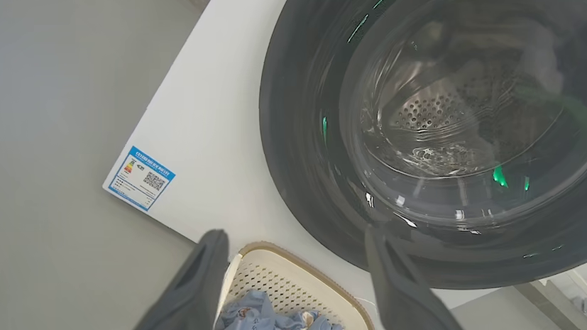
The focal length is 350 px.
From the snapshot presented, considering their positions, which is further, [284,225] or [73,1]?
[73,1]

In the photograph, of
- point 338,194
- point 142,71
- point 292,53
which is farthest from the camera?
point 142,71

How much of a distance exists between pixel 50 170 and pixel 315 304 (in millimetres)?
455

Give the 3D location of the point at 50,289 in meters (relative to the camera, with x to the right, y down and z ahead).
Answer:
(-0.298, 0.153, 0.425)

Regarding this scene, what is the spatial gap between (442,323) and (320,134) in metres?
0.330

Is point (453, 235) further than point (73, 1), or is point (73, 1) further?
point (73, 1)

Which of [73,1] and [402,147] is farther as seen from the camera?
[73,1]

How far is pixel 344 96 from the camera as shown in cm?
38.5

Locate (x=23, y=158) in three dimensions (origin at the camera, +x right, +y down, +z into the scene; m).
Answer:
(-0.382, -0.009, 0.499)

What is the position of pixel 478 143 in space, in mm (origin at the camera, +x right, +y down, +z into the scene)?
(238, -27, 442)

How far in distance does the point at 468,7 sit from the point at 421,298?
341 millimetres

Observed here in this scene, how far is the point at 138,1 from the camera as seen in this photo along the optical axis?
0.866m

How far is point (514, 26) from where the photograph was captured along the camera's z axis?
34.2 centimetres

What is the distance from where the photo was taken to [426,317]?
7.2 cm

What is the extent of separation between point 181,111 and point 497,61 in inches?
14.28

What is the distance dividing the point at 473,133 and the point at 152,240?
49.1 cm

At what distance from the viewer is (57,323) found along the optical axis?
409 millimetres

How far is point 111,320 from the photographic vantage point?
0.447 meters

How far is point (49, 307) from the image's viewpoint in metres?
0.413

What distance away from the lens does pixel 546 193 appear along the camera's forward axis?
0.414m

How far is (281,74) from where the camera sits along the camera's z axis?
1.139 feet

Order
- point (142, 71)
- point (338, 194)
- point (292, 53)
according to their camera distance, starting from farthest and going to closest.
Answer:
1. point (142, 71)
2. point (338, 194)
3. point (292, 53)

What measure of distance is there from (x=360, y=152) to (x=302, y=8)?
19.7cm
